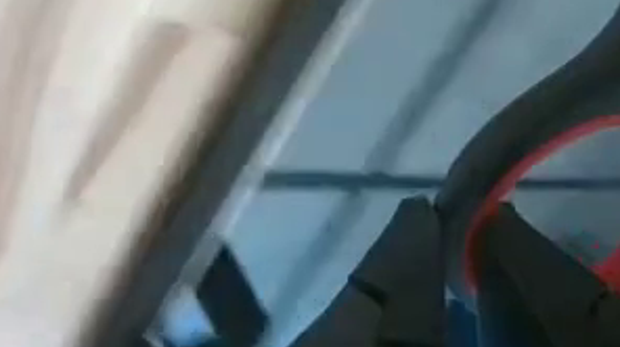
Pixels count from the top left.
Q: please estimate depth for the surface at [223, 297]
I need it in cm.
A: 42.3 centimeters
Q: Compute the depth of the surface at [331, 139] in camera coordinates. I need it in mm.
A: 1789 millimeters
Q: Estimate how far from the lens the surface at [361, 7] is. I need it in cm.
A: 28.1 centimeters
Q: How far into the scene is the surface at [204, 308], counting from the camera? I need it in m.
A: 0.418 meters
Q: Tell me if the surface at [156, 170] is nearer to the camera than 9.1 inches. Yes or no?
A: No
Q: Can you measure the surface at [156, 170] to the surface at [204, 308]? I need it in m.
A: 0.132 meters
